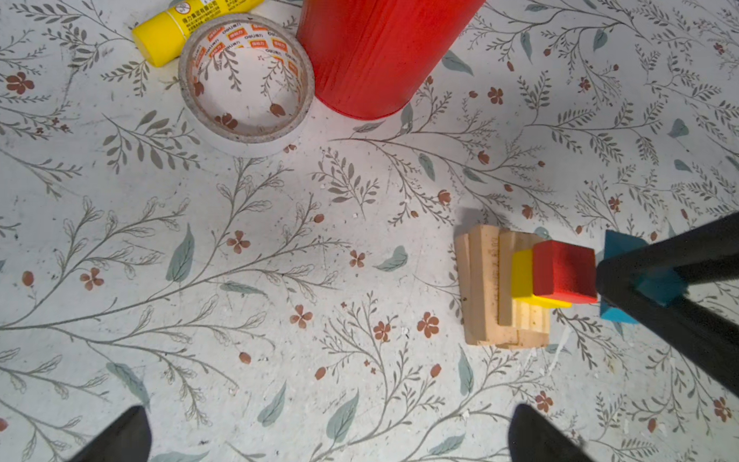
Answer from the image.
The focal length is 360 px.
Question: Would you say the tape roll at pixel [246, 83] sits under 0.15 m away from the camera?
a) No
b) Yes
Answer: a

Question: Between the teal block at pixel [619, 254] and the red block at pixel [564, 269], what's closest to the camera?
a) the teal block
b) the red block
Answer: a

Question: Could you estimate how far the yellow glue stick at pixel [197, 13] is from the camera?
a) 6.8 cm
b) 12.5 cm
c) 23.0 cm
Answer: c

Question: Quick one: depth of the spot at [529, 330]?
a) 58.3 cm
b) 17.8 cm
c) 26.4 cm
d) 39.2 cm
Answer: c

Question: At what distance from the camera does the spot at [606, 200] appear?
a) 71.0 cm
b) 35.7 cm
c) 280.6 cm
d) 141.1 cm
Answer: b

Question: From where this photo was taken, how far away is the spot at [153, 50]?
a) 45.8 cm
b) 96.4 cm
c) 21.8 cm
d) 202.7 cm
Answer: c

